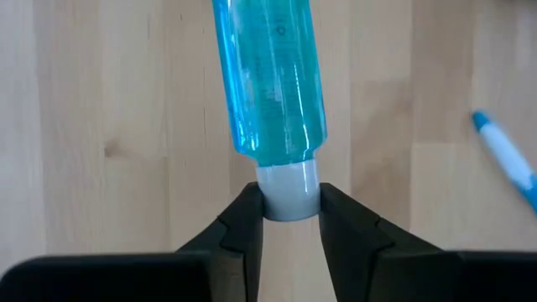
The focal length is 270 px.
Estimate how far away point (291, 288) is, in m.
0.212
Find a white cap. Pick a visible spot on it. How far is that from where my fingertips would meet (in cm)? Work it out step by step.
Where the fingertips would meet: pixel (293, 195), depth ≈ 10.9 cm
White cap: pixel (288, 181), depth ≈ 9.0 cm
Ahead = object depth - fingertip depth = 9.0 - 10.9 = -1.9 cm
Right of the fingertips ≈ -0.4 cm
Down from the fingertips ≈ -0.8 cm
Straight-line distance = √(ahead² + right² + down²) = √((-1.9)² + (-0.4)² + (-0.8)²) = 2.1 cm
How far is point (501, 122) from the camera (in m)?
0.210
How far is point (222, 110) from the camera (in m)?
0.204
